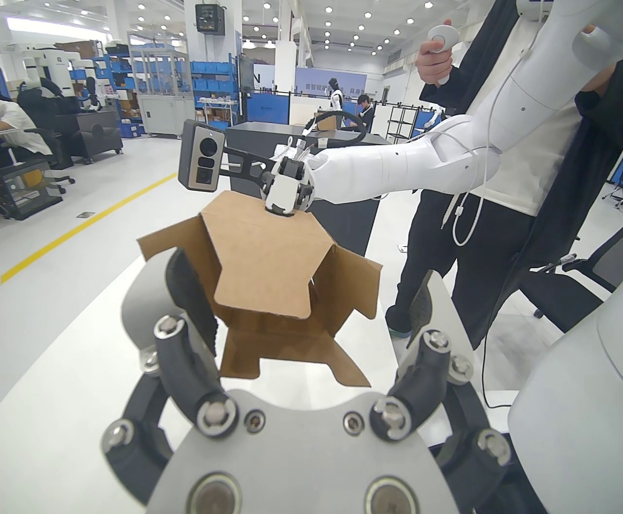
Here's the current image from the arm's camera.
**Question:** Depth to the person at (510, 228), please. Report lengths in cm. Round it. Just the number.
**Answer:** 54

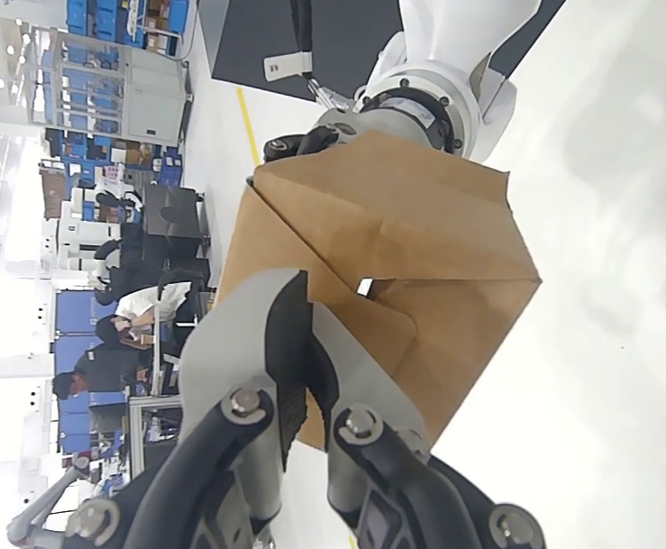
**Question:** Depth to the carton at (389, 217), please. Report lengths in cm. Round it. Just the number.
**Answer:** 12

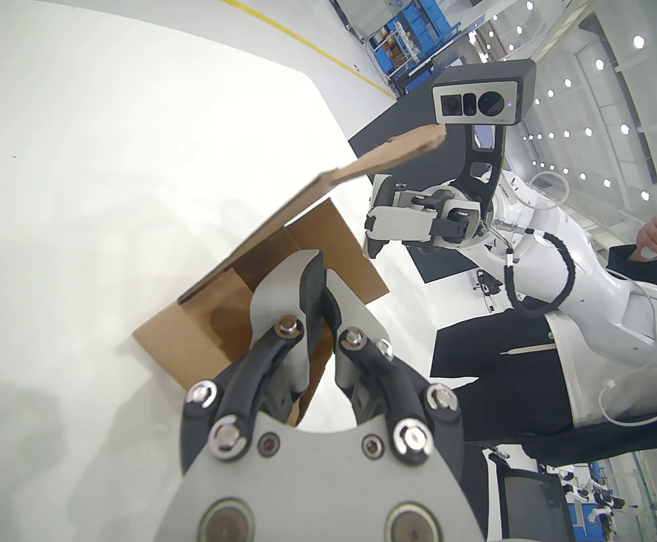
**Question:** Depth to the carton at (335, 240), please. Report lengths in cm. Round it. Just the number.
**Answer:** 16

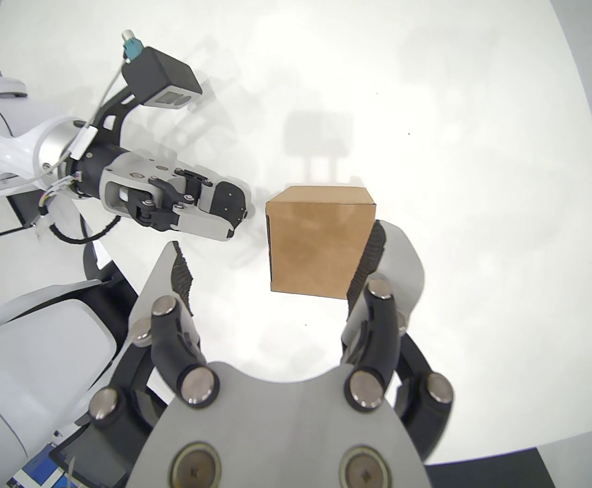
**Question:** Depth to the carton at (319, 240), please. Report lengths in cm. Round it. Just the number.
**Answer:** 17

